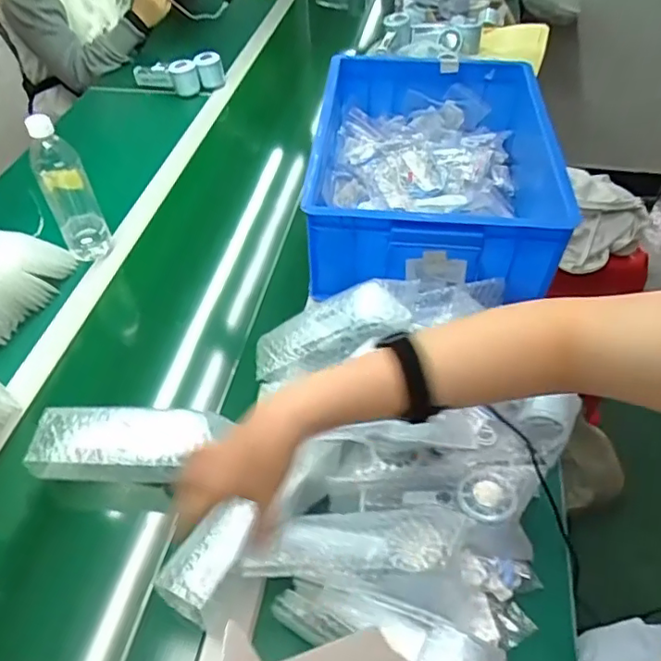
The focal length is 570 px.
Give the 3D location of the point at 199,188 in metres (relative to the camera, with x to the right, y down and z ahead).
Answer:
(-0.408, -0.443, 1.770)

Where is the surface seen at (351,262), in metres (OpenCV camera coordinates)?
(0.028, -0.093, 0.775)

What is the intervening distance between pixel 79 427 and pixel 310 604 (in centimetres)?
31.4

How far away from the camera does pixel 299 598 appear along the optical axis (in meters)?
0.508

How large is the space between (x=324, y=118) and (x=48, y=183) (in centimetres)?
42.0

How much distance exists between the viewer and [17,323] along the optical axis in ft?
2.601

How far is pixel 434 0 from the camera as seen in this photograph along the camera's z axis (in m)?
1.323

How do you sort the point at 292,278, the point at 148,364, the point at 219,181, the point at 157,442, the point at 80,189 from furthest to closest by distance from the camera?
the point at 219,181 > the point at 148,364 > the point at 292,278 > the point at 80,189 > the point at 157,442

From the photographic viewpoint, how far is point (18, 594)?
676 millimetres

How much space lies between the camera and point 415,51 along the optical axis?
1.157 m

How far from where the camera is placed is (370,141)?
923 millimetres

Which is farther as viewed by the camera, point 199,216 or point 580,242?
point 199,216

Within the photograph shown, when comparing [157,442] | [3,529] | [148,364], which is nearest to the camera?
[157,442]

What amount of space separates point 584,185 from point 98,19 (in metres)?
1.207

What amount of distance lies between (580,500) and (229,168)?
4.288ft

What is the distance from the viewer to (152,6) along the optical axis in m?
1.338

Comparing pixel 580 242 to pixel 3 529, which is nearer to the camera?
pixel 3 529

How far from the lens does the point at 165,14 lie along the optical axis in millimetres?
1350

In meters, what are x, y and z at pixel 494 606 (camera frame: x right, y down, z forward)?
(0.157, 0.264, 0.542)

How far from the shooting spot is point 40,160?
763 millimetres

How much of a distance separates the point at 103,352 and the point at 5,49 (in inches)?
48.91

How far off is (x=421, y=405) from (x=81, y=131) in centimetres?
148.9

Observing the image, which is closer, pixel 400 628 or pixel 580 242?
pixel 400 628
